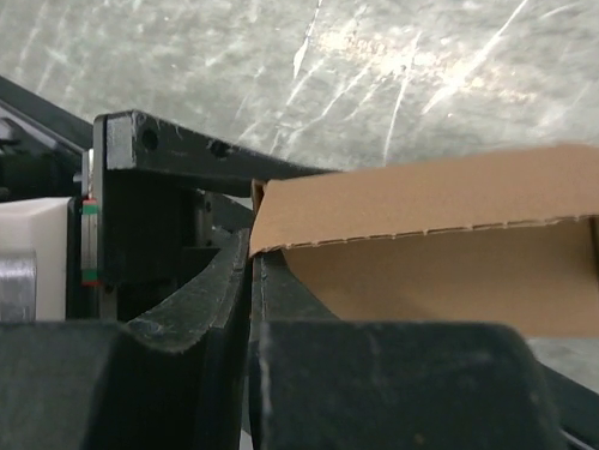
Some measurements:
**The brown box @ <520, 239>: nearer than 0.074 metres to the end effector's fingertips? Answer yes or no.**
No.

